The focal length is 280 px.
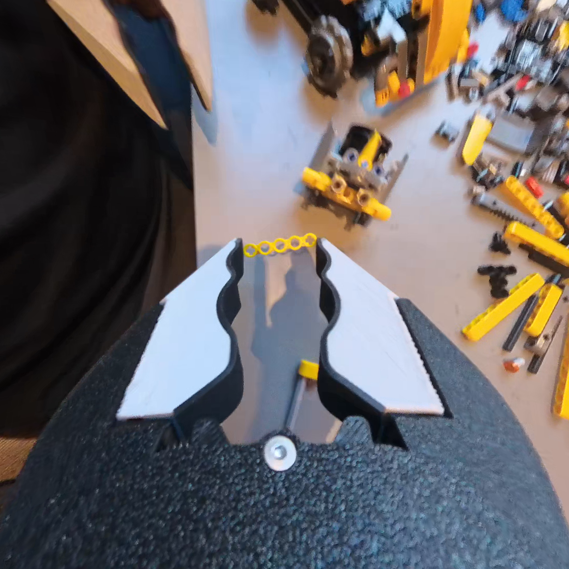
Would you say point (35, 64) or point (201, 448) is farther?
point (35, 64)

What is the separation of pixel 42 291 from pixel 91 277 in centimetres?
3.1

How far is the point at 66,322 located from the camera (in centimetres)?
19.8

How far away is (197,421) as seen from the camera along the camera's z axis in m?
0.066

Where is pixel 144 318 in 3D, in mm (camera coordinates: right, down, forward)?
(-43, 10, 87)

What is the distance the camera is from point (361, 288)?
10.1 centimetres

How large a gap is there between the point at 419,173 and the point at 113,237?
23.0 cm

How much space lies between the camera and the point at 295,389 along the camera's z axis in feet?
0.592

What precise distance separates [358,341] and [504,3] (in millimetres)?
329

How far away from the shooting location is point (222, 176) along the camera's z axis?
0.188 m

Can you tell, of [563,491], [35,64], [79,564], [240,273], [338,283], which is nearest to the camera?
[79,564]

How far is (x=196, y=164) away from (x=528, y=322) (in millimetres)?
252

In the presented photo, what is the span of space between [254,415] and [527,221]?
0.231 meters

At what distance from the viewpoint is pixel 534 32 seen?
223 millimetres

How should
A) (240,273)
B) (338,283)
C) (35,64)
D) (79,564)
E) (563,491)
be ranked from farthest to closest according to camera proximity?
1. (563,491)
2. (35,64)
3. (240,273)
4. (338,283)
5. (79,564)

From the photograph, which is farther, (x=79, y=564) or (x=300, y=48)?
(x=300, y=48)

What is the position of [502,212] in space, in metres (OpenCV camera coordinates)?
(0.155, -0.053, 0.203)

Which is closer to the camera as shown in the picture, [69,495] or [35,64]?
[69,495]

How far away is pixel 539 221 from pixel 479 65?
0.133 metres

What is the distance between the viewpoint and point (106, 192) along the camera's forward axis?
194mm

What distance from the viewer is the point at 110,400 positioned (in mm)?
65

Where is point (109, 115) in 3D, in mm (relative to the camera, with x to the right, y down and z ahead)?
(-128, -124, 200)

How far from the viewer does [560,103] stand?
200 millimetres
